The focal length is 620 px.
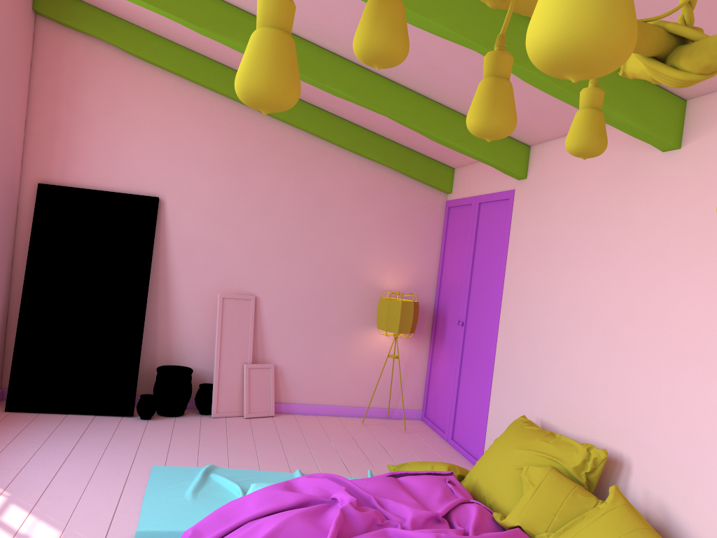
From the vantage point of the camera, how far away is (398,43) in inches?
42.2

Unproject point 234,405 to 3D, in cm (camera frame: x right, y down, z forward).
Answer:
(-130, 137, 655)

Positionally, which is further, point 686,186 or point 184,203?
point 184,203

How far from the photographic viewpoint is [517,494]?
3879 millimetres

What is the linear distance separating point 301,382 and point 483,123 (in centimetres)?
596

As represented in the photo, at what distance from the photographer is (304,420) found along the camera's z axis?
670 centimetres

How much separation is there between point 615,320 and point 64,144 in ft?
17.6

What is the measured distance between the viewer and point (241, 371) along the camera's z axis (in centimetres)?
661

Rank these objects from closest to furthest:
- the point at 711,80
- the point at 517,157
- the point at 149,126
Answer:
1. the point at 711,80
2. the point at 517,157
3. the point at 149,126

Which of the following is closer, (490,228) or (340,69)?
(340,69)

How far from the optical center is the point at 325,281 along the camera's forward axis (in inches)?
273

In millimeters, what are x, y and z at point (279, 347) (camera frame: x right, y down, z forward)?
(-869, 782, 6850)

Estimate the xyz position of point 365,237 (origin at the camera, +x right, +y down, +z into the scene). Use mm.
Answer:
(83, -432, 7002)

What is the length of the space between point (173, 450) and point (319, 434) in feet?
4.96

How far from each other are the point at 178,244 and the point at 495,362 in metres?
3.46

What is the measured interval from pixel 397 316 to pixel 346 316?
68 cm

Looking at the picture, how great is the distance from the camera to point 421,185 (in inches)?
280

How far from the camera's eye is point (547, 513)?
3514 mm

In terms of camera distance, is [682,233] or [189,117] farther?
[189,117]

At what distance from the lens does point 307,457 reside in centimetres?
553

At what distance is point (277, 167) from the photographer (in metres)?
6.74

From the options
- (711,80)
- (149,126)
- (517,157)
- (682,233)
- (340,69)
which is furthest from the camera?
(149,126)

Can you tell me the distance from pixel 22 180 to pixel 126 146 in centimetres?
105
